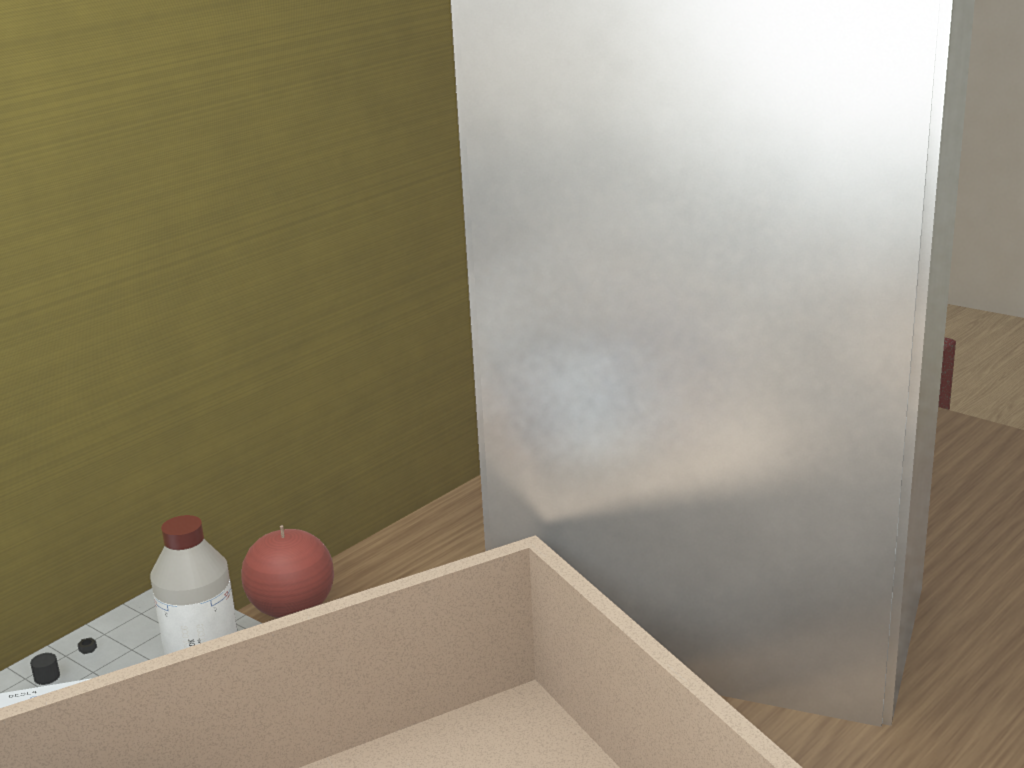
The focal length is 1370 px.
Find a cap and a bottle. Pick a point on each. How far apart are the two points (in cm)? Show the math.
Cap: pixel (45, 668), depth ≈ 107.2 cm
Bottle: pixel (191, 587), depth ≈ 102.7 cm
Gap in the image plane ≈ 14.3 cm
Depth gap = 107.2 − 102.7 = 4.5 cm
Straight-line distance = √(gap in the image plane² + depth gap²) = √(14.3² + 4.5²) = 15.0 cm
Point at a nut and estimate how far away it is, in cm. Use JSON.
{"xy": [87, 645], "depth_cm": 111.2}
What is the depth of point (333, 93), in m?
1.560
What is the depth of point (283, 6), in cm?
147.8
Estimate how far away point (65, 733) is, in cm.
87.0
